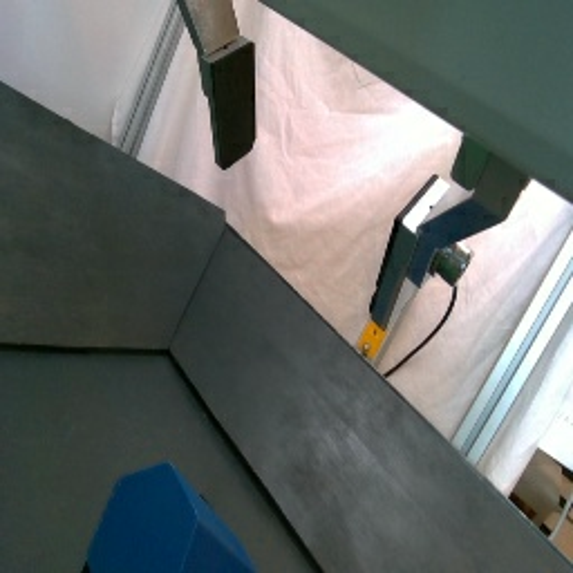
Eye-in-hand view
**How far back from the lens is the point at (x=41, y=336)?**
Approximately 36.7 centimeters.

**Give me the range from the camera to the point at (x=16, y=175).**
Approximately 36.3 centimeters.

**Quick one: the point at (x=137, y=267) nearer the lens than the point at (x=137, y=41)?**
Yes.

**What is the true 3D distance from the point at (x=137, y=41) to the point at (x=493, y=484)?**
Approximately 111.1 centimeters.

